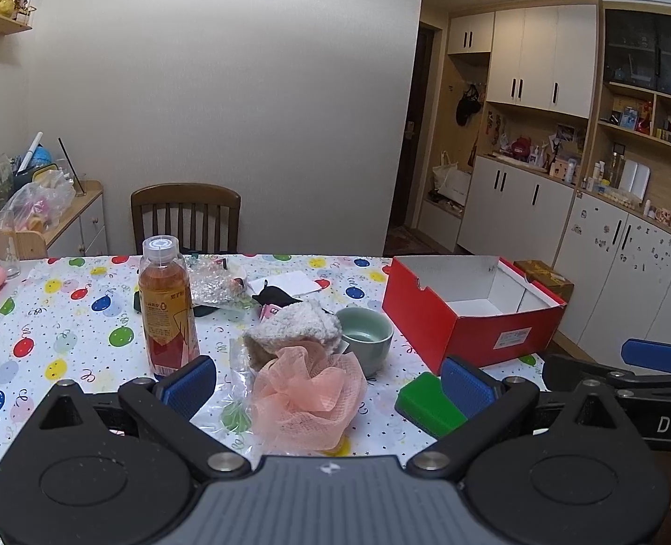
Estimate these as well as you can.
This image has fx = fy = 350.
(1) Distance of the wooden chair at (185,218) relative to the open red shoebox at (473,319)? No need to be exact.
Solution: 4 ft
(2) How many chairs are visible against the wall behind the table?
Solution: One chair is visible behind the table.
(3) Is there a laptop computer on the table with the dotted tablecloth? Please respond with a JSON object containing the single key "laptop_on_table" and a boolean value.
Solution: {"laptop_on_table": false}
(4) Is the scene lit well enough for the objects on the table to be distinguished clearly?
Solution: Yes, the indoor lighting is sufficient for the objects on the table to be distinguished clearly.
